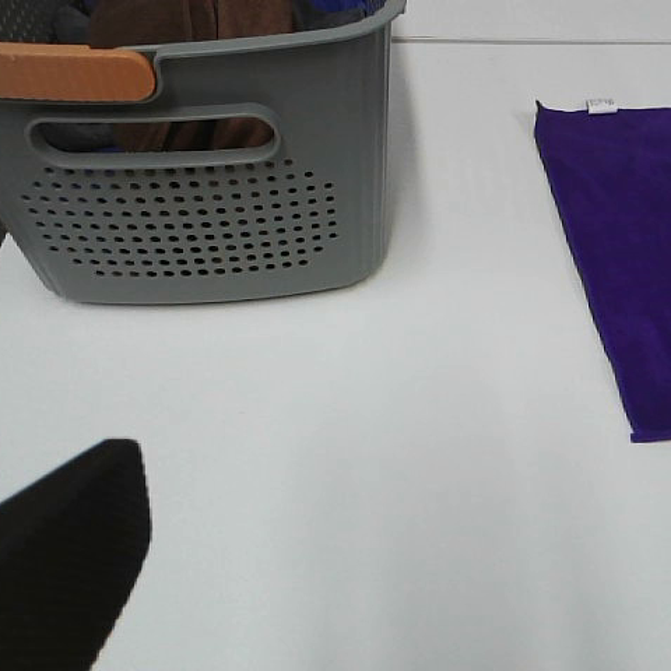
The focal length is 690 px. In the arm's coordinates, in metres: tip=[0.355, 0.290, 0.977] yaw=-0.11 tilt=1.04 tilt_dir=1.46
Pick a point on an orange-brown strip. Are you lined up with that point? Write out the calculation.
Orange-brown strip: pixel (63, 70)
Going straight down, the gripper lands: below the image
Gap right in the image ≈ -0.156 m
Gap up in the image ≈ 0.221 m
Image right, in the arm's axes = (cos(yaw), sin(yaw)) = (cos(-0.11), sin(-0.11)) = (0.994, -0.110)
Image up, in the arm's axes = (-sin(yaw), cos(yaw)) = (0.110, 0.994)
Move = gap right × image right + gap up × image up = -0.156 × (0.994, -0.110) + 0.221 × (0.110, 0.994) = (-0.131, 0.237) m
Target = tip + move = (0.355, 0.290) + (-0.131, 0.237) = (0.224, 0.527) m
Distance to move = √((-0.131)² + 0.237²) = 0.271 m
Lined up (within 0.02 m)? 0.271 ≥ 0.02, so no
